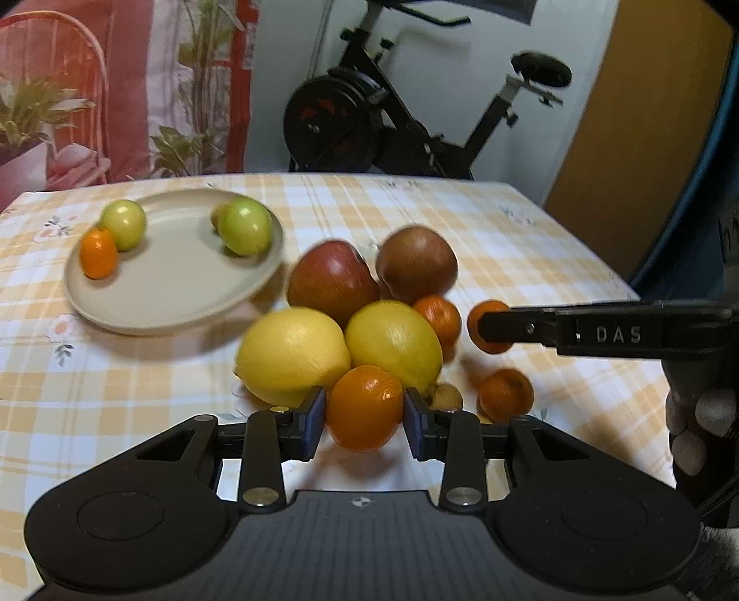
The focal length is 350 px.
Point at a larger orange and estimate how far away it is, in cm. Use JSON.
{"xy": [365, 401], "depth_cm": 14.1}
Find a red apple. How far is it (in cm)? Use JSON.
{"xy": [332, 280], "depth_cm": 21.0}
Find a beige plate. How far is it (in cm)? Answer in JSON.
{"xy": [180, 278], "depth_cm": 25.2}
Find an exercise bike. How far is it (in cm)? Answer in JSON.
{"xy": [335, 128], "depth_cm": 123.9}
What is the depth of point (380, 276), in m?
0.266
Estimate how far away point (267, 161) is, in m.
1.492
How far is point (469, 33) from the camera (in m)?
1.006
